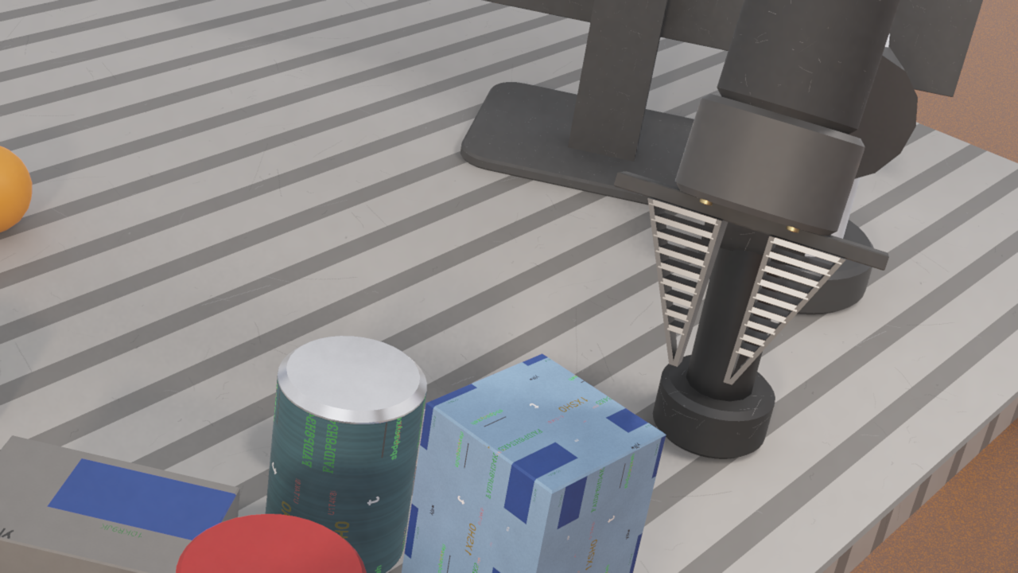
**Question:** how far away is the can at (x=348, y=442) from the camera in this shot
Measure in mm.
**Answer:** 761 mm or so.

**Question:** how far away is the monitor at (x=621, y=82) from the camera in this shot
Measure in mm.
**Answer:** 1258 mm or so.

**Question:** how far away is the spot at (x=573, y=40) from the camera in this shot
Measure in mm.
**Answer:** 1533 mm or so.

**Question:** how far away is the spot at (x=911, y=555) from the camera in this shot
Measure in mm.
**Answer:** 2469 mm or so.

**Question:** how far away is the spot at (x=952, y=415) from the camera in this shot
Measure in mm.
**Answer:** 1042 mm or so.

